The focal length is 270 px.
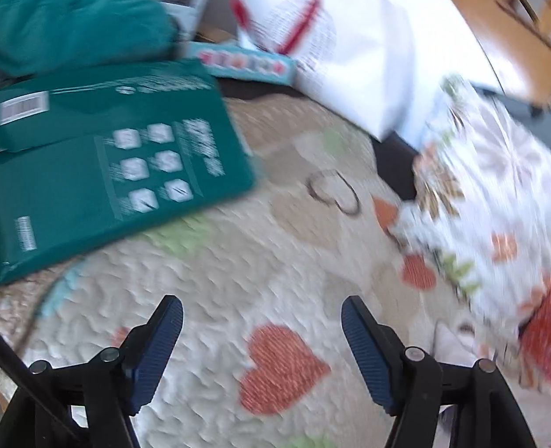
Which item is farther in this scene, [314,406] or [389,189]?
[389,189]

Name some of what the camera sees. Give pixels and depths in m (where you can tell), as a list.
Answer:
- pink cloth (448, 341): 0.335 m
- teal cushion (68, 16)
- floral pillow (498, 187)
- green mailer bag (90, 165): 0.205 m
- white paper bag (346, 52): 0.437 m

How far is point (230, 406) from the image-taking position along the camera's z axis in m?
0.180

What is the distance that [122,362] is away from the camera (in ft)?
0.207

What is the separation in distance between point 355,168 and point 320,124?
0.119m

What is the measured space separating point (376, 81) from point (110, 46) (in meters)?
0.484

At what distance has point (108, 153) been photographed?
219mm

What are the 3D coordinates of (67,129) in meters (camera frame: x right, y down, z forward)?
(-0.200, -0.093, 0.193)

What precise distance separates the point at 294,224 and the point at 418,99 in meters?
0.512

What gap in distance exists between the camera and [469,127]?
413 millimetres

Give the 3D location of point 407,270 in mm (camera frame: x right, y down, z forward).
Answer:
(217, 75, 402)

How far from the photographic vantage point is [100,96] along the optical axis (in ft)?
0.731

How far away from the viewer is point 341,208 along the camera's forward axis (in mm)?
427

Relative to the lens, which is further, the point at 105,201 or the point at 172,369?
the point at 105,201

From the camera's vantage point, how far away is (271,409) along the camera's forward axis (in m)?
0.189

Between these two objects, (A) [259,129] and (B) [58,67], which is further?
(A) [259,129]

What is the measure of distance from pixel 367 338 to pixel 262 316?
0.588 feet

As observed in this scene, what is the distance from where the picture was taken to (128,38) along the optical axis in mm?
261
